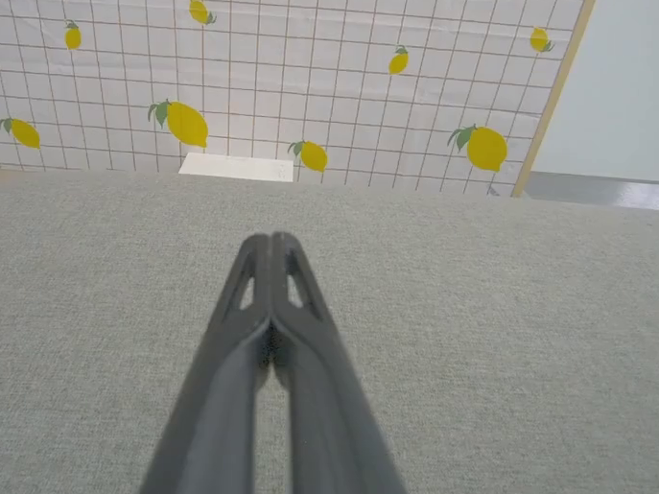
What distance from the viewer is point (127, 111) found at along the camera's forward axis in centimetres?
86.9

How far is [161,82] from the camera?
2.758 feet

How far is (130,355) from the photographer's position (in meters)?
0.252

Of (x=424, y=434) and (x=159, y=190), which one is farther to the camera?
(x=159, y=190)

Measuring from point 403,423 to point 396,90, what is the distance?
29.72 inches

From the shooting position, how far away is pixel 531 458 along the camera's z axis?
236 millimetres

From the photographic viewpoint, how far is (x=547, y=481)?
0.228 metres

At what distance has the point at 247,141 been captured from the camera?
0.925m

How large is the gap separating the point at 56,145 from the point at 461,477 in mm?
970

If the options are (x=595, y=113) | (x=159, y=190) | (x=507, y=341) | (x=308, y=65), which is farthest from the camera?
(x=595, y=113)

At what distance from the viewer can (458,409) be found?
251 mm

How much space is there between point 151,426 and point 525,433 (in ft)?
0.586

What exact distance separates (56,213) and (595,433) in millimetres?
389

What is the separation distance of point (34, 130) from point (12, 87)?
9.4cm

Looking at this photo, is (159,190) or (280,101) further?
(280,101)

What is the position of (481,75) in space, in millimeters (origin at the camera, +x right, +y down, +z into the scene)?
(270, -312, 883)

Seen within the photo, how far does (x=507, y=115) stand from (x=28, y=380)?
913 millimetres

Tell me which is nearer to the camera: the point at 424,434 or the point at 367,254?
the point at 424,434

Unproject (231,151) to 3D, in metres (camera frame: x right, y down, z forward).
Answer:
(-0.199, -0.197, 0.936)

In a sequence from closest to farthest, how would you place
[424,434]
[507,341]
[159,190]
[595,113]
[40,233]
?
[424,434]
[507,341]
[40,233]
[159,190]
[595,113]

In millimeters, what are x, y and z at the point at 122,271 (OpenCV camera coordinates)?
(-142, 17, 309)

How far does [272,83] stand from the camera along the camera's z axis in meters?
0.862

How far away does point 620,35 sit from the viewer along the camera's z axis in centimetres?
104.0
